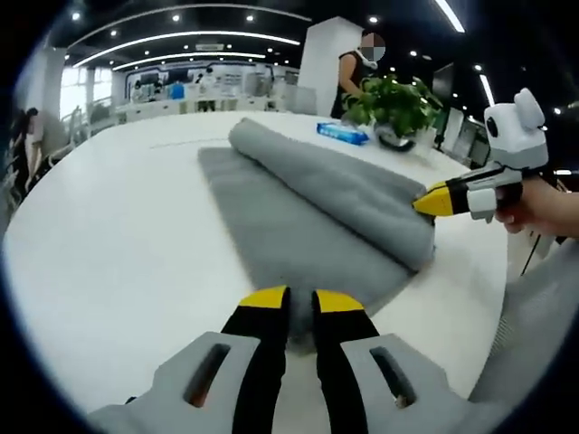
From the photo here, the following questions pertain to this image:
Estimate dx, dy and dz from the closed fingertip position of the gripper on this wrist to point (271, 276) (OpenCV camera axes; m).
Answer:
(-0.015, -0.005, 0.004)

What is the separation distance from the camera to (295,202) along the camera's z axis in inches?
8.26

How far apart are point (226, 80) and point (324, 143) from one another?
5.746m

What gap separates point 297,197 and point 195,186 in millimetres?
129

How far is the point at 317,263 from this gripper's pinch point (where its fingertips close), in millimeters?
29

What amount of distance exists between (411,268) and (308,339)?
0.383 ft

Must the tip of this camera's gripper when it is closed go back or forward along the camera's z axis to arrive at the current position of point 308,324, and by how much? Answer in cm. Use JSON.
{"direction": "back", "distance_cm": 2.1}

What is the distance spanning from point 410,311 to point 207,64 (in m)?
6.287

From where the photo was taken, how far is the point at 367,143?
64.4 centimetres

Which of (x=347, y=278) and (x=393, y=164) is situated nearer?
(x=347, y=278)

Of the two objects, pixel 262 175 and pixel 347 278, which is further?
pixel 262 175

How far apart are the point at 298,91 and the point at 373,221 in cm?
237.0

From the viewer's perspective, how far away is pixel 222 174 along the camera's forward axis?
24.2 centimetres

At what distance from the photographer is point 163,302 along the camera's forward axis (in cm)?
9.4

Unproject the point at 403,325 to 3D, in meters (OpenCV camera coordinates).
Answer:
(0.078, 0.084, 0.106)

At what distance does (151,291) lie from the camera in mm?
97

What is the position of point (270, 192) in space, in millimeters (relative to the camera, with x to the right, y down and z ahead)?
(-32, -21, 219)

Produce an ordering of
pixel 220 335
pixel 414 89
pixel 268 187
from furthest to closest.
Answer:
pixel 414 89 → pixel 268 187 → pixel 220 335

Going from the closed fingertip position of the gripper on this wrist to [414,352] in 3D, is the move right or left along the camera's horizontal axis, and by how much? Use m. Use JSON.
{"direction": "right", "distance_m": 0.046}

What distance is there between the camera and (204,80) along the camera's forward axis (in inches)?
155.06

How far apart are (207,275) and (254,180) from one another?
143mm

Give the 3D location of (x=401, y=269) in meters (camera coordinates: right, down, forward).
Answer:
(0.094, 0.054, 0.151)

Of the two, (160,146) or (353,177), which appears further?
(160,146)

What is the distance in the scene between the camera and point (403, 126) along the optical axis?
20.54 inches

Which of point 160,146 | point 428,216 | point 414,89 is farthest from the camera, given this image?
point 414,89

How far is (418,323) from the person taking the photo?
0.106 metres

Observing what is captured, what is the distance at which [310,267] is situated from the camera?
14.0 centimetres
